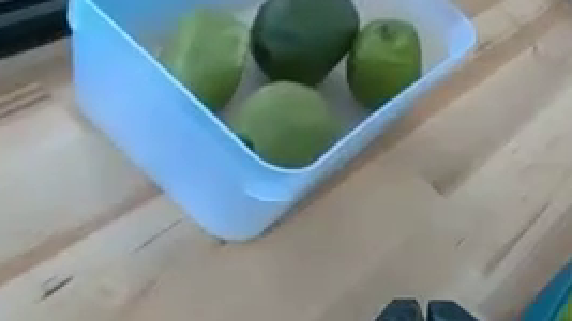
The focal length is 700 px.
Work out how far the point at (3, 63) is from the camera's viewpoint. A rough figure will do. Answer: That's 33 centimeters.
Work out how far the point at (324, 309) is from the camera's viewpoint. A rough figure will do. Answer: That's 31 centimeters.
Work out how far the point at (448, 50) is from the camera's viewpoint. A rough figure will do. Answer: That's 39 centimeters.
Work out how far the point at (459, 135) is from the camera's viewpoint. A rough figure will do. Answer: That's 43 centimeters.
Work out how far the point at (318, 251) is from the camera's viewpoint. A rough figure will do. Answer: That's 33 centimeters.
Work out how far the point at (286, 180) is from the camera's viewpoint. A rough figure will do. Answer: That's 27 centimeters.
